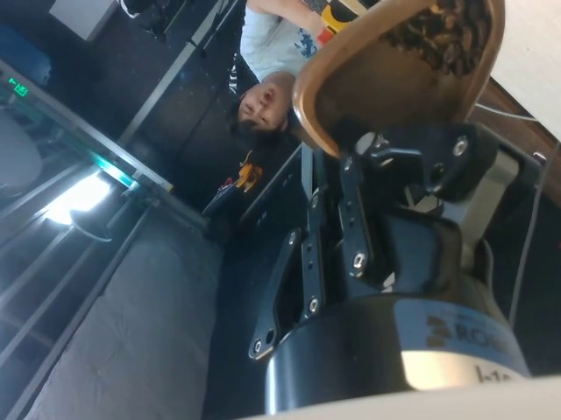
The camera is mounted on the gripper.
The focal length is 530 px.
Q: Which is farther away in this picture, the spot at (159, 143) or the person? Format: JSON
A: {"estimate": "spot at (159, 143)"}
